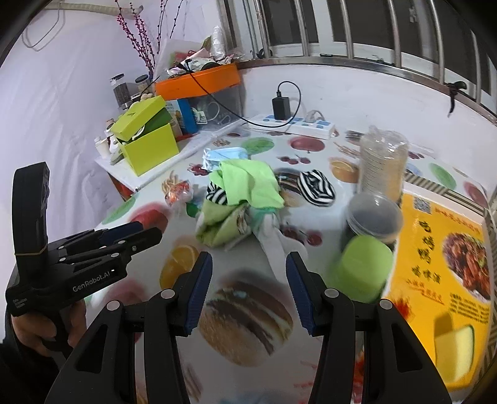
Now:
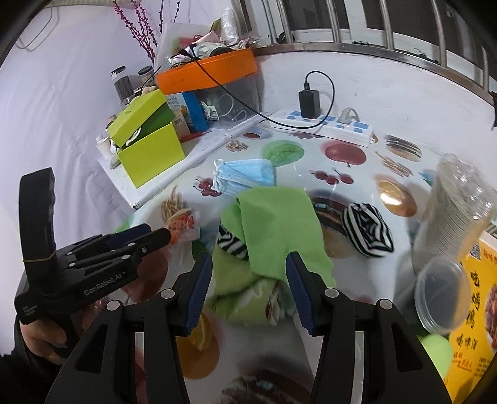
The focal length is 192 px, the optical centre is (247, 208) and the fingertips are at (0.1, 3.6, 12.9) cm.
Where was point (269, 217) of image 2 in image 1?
[243, 174]
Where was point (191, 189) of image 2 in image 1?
[185, 171]
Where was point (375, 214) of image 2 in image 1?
[319, 175]
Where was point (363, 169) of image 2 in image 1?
[320, 154]
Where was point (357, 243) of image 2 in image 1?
[306, 195]
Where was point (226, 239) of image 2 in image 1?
[212, 193]
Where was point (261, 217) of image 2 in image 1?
[237, 175]
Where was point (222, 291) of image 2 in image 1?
[209, 222]
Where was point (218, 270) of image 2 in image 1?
[206, 211]
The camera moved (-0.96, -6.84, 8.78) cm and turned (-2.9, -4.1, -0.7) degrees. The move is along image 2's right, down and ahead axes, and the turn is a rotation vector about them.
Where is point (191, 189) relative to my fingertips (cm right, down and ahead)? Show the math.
Match in image 1: (185, 171)
Lens distortion: small
With the camera's turn undone = (185, 171) rotated by (2.9, 4.1, 0.7) degrees = (200, 161)
Disparity in y = 161 − 189 = -28 px
Pixels from centre = 161 − 208 = -47 px
Depth = (focal length × move down − pixels from centre × move ahead) / disparity = (192 × (-6.84) − (-47) × 8.78) / (-28) = (-1313.28 − (-412.66)) / (-28) = -900.62 / (-28) = 32.2 cm
Right of the camera ≈ -9.8 cm
Down from the camera ≈ -3.4 cm
Offset = (right, down, depth) − fingertips = (-9.8, -3.4, 32.2) − (0.1, 3.6, 12.9) = (-9.9, -7.0, 19.3) cm
Would the fingertips close on that exact spot? no
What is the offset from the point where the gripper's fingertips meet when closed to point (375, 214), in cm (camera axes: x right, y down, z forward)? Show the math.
Match in image 1: (319, 175)
Lens distortion: too large to triangulate
Estimated depth ≈ 17.1 cm
Right of the camera ≈ 13.7 cm
Down from the camera ≈ 0.6 cm
Offset = (right, down, depth) − fingertips = (13.7, 0.6, 17.1) − (0.1, 3.6, 12.9) = (13.6, -3.0, 4.2) cm
Would the fingertips close on that exact spot? no
